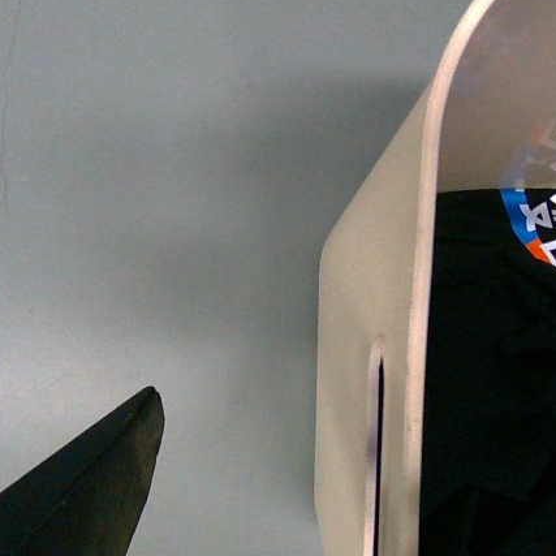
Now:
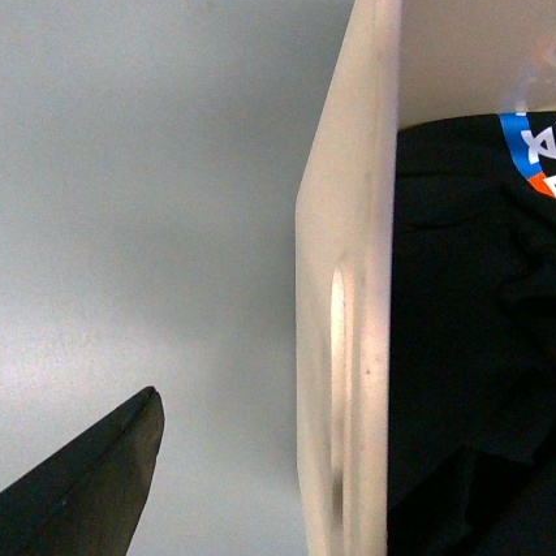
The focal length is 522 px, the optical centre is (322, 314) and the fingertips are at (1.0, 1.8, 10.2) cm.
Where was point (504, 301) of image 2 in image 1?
[505, 353]
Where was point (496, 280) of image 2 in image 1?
[497, 334]
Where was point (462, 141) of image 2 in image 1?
[468, 211]
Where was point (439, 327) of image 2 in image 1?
[445, 374]
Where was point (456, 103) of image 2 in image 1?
[463, 179]
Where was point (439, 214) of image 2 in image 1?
[448, 275]
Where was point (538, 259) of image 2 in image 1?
[534, 317]
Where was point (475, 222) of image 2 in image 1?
[479, 282]
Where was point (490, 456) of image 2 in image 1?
[490, 492]
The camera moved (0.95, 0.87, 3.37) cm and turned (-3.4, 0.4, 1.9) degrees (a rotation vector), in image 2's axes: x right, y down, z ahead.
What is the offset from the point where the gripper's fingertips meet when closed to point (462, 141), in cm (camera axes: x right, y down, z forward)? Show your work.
Same point in image 1: (468, 211)
Lens distortion: small
Corrected for the turn = (468, 211) rotated by (3.4, -0.4, -1.9) degrees = (462, 174)
Disparity in y = 174 - 141 = 33 px
Pixels from centre = 174 - 314 = -140 px
Depth = (focal length * move down - pixels from centre * move ahead) / disparity = (522 * 0.87 - (-140) * 3.37) / 33 = (454.14 - (-471.8)) / 33 = 925.94 / 33 = 28.1 cm
Right of the camera = (x - centre x) * depth / focal length = (462 - 322) * 28.1 / 522 = 7.5 cm
Down from the camera = (y - centre y) * depth / focal length = (141 - 314) * 28.1 / 522 = -9.3 cm
From the fingertips = (right, down, depth) - fingertips = (7.5, -9.3, 28.1) - (1.0, 1.8, 10.2) = (6.5, -11.1, 17.9) cm
Between the fingers? no
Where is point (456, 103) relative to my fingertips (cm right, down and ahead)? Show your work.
Same point in image 1: (463, 179)
Lens distortion: small
Corrected for the turn = (463, 179) rotated by (3.4, -0.4, -1.9) degrees = (456, 141)
Disparity in y = 141 - 103 = 38 px
Pixels from centre = 141 - 314 = -173 px
Depth = (focal length * move down - pixels from centre * move ahead) / disparity = (522 * 0.87 - (-173) * 3.37) / 38 = (454.14 - (-583.01)) / 38 = 1037.15 / 38 = 27.3 cm
Right of the camera = (x - centre x) * depth / focal length = (456 - 322) * 27.3 / 522 = 7.0 cm
Down from the camera = (y - centre y) * depth / focal length = (103 - 314) * 27.3 / 522 = -11.0 cm
From the fingertips = (right, down, depth) - fingertips = (7.0, -11.0, 27.3) - (1.0, 1.8, 10.2) = (6.0, -12.8, 17.1) cm
Between the fingers? no
